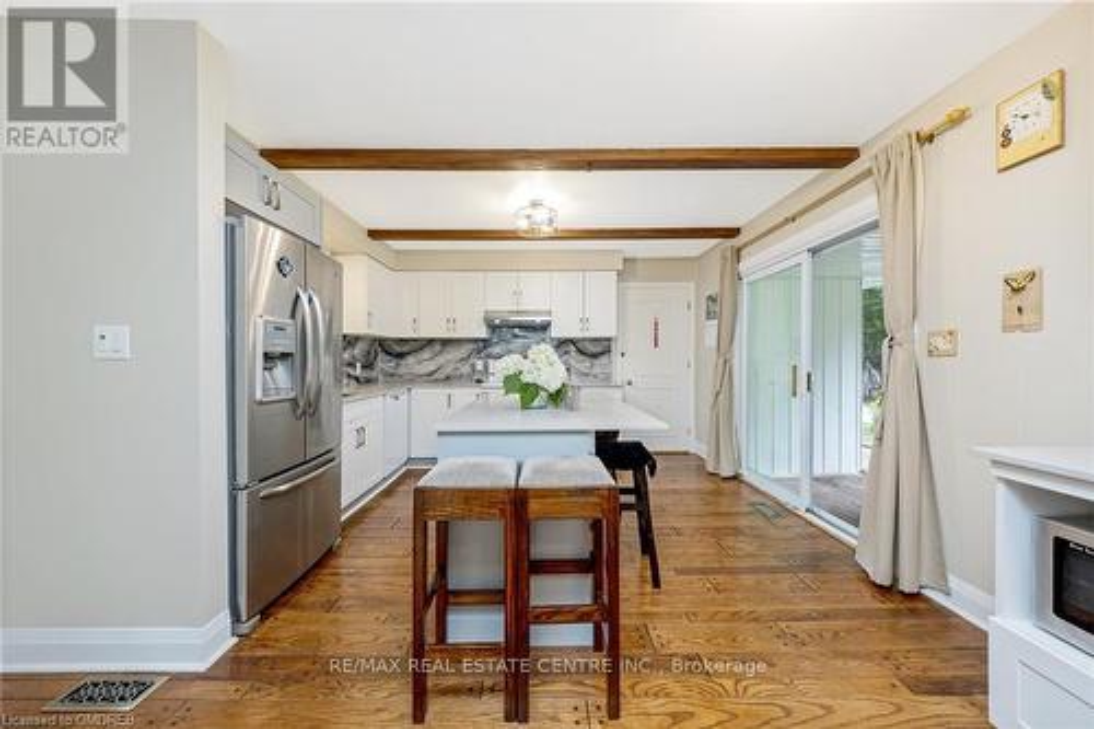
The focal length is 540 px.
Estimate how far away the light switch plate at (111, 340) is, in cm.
202.1
